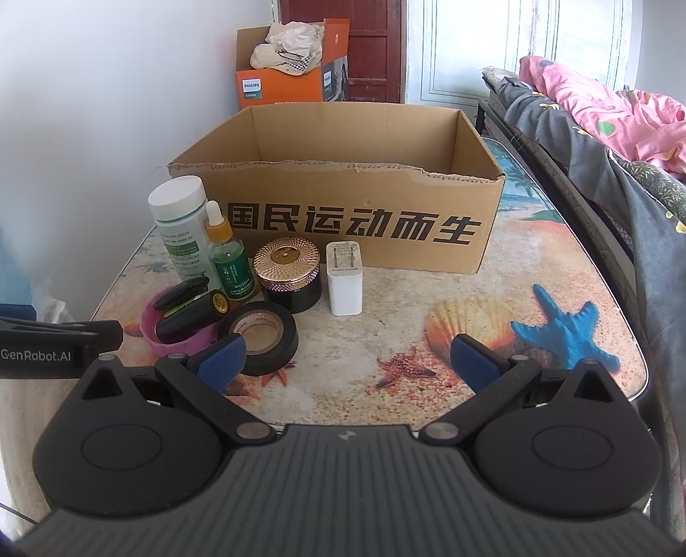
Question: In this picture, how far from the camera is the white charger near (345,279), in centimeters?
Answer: Around 24.2 centimeters.

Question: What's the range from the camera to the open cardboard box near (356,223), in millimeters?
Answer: Roughly 278 millimeters from the viewpoint.

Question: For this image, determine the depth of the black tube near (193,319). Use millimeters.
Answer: Depth: 224 millimeters.

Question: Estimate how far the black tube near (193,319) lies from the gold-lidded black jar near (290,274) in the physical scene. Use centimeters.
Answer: I'd say 8.5 centimeters.

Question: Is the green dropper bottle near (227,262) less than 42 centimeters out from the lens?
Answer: yes

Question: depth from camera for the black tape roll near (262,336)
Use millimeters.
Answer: The depth is 253 millimeters.

